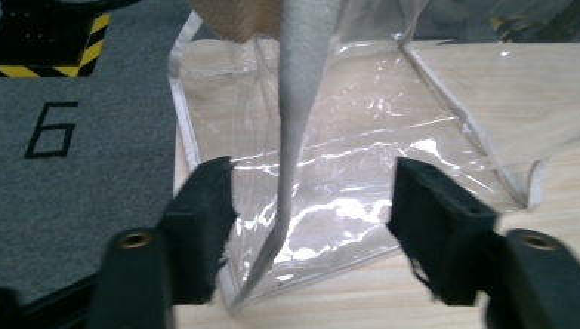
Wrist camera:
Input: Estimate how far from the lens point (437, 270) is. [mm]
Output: Approximately 78 millimeters.
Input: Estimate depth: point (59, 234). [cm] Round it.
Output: Approximately 82 centimeters.
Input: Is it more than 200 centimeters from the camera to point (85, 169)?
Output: No.
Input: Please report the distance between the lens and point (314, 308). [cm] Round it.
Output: Approximately 20 centimeters.
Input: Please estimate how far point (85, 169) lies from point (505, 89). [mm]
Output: Approximately 1010 millimeters.
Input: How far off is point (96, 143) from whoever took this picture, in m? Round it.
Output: Approximately 0.97 meters.
